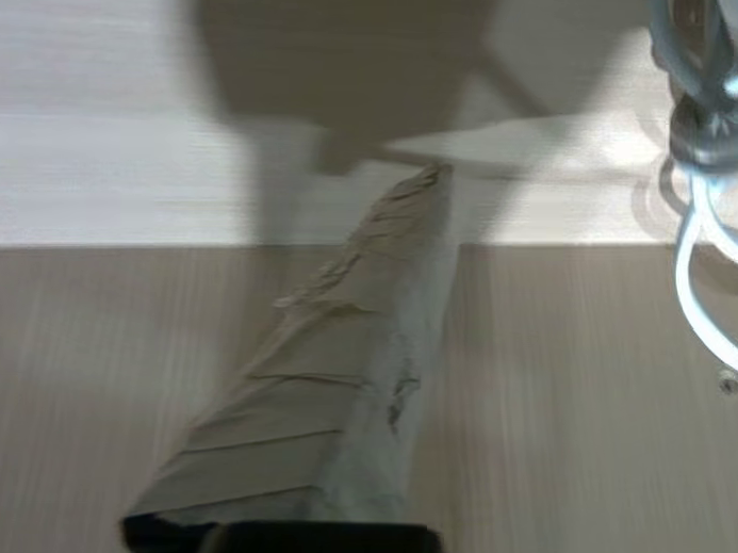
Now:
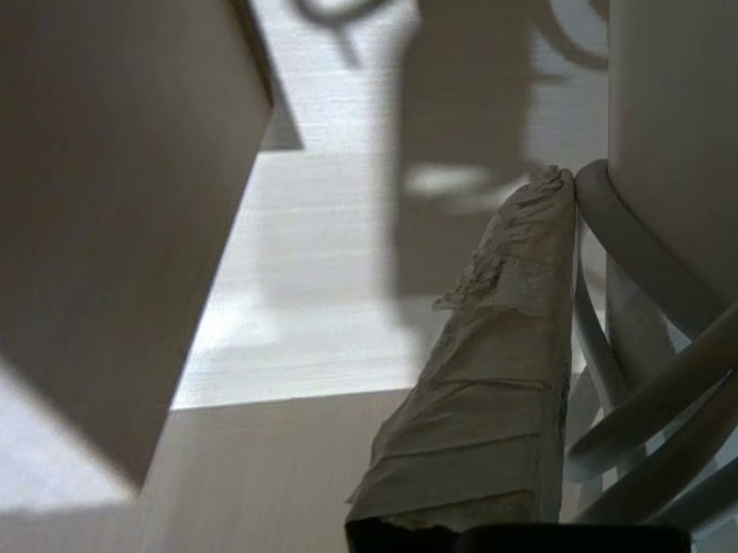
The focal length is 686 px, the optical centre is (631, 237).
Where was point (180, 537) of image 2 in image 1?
out of view
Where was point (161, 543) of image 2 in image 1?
out of view
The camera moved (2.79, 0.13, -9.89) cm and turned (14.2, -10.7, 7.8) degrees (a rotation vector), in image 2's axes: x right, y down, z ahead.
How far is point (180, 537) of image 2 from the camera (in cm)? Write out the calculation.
Same point in image 1: out of view, so can't triangulate
Estimated depth ~ 28.1 cm
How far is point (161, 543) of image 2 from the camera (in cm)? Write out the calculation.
Same point in image 1: out of view, so can't triangulate
Estimated depth ~ 27.9 cm
